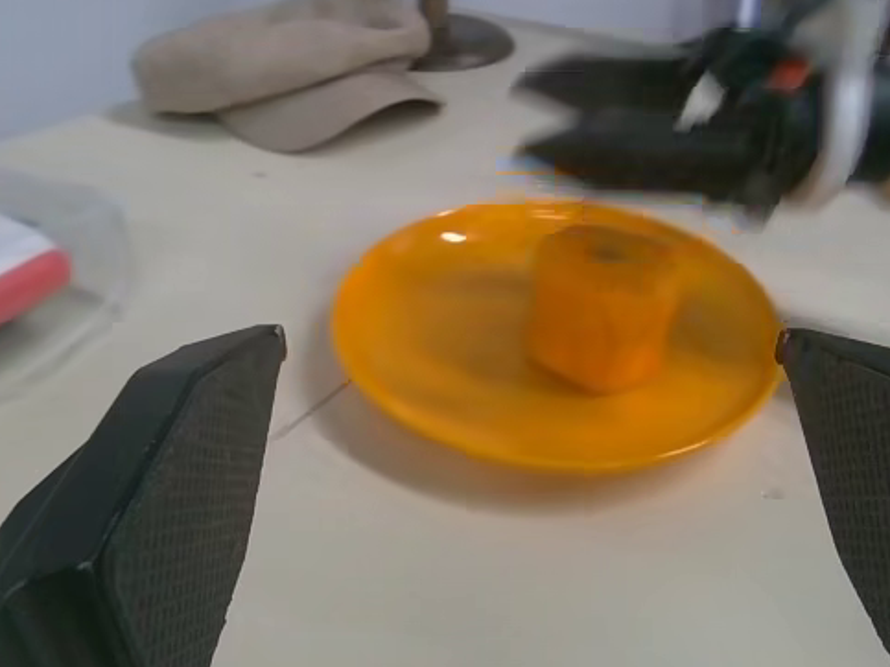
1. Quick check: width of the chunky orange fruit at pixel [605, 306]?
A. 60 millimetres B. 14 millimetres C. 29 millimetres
A
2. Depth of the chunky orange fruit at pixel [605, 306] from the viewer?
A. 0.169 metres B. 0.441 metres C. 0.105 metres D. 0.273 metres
D
